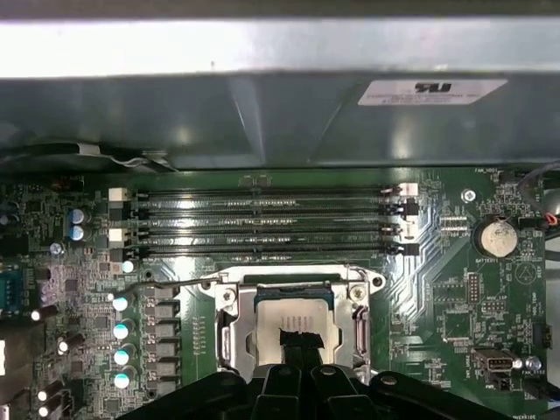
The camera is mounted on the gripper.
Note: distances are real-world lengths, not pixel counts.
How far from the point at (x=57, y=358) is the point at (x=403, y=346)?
19.6 centimeters.

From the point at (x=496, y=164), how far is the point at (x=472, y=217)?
3.3 centimeters.

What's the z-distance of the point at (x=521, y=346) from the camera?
19.6 centimeters.

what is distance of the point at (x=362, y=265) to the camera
19.5 centimeters.

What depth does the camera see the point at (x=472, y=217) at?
19.6 centimeters.

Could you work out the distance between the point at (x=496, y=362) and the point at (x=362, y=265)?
8.7 centimeters.

